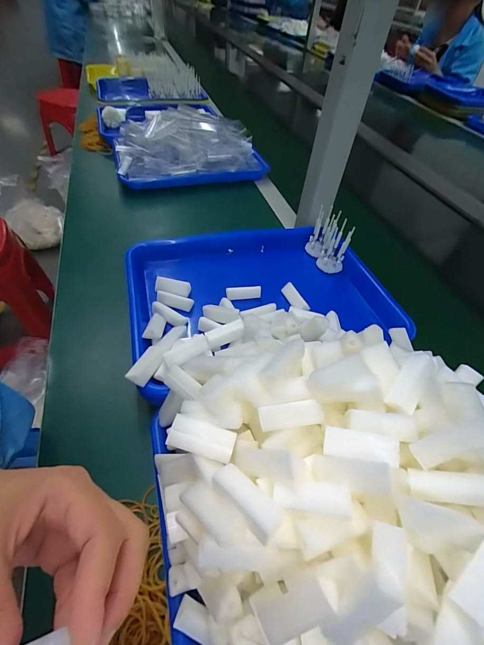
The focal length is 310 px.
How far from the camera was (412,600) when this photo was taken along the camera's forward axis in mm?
171

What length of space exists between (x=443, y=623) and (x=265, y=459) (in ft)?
0.382

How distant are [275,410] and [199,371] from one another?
8.2 centimetres

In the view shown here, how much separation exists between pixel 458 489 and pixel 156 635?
0.233m

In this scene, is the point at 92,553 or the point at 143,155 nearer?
the point at 92,553

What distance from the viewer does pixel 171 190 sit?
665mm

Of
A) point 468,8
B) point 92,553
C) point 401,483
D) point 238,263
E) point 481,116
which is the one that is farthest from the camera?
point 468,8

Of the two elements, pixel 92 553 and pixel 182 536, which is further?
pixel 182 536

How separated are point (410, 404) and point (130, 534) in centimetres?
20.4

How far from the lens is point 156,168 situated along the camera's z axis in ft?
2.158

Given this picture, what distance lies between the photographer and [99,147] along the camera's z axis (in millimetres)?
780

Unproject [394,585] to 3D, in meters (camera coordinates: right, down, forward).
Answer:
(0.075, 0.130, 0.152)

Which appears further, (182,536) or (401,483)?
(182,536)

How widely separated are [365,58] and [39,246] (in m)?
1.773

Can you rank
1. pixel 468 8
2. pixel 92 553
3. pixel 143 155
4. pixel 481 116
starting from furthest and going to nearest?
pixel 468 8 > pixel 481 116 > pixel 143 155 > pixel 92 553

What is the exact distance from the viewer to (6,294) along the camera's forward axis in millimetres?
1014

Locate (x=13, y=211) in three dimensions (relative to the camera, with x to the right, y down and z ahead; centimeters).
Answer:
(-112.6, -54.8, 151.7)

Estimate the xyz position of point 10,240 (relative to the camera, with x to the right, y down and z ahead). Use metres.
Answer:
(-0.793, -0.281, 1.052)

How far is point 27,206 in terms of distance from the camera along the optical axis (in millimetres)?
1543

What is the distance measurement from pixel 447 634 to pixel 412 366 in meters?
0.149

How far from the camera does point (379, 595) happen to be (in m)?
0.153

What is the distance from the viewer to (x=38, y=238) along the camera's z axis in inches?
63.58

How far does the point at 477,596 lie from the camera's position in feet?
0.497
